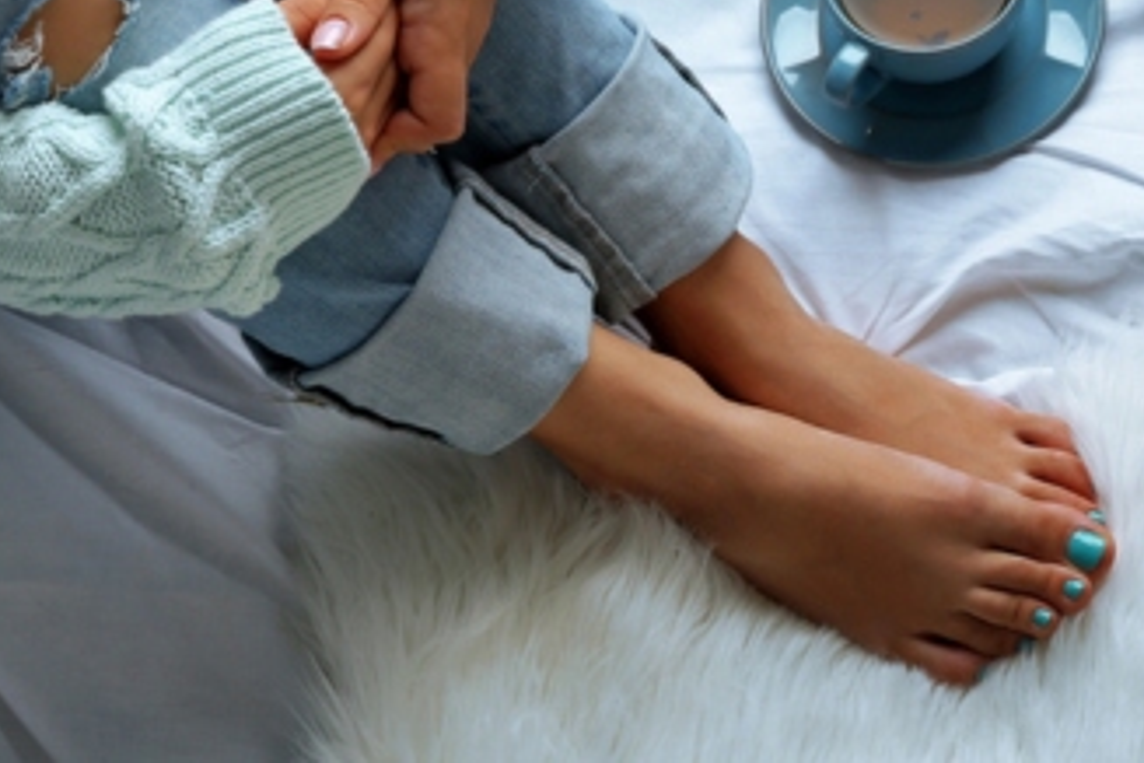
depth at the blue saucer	112.8cm
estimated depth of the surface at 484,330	98.0cm
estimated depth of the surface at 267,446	108.1cm
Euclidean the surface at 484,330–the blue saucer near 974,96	25.2cm
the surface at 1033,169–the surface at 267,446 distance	34.0cm
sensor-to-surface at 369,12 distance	92.0cm
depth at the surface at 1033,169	112.0cm
